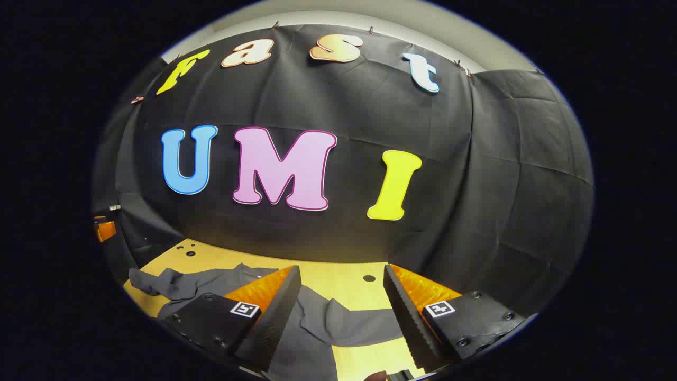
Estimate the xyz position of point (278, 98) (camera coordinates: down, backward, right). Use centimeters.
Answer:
(-37.6, -46.9, -20.9)

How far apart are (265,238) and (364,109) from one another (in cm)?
69.1

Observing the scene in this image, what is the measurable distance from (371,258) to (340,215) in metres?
0.317

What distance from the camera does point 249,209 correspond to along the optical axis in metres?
0.576

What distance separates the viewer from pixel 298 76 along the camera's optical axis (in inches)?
17.79

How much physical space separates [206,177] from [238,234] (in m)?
0.304

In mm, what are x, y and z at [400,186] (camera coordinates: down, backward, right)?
(-38, -630, 236)

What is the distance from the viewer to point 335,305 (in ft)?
1.476

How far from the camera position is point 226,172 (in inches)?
20.24

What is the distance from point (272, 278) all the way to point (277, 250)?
0.638 meters

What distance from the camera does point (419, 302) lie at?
0.075 meters

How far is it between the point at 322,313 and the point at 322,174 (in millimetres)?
529

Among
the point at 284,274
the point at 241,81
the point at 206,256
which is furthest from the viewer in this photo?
the point at 206,256

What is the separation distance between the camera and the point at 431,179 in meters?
0.654

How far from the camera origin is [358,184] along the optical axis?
0.608 meters

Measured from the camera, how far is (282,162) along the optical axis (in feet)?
1.754

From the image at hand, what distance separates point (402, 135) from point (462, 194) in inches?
17.32

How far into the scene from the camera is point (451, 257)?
609mm

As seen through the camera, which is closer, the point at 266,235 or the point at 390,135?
the point at 390,135

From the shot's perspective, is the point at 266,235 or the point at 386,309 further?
the point at 266,235

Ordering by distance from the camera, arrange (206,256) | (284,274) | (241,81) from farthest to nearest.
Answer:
1. (206,256)
2. (241,81)
3. (284,274)

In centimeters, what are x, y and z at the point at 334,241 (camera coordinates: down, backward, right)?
(21.9, -68.4, -2.0)
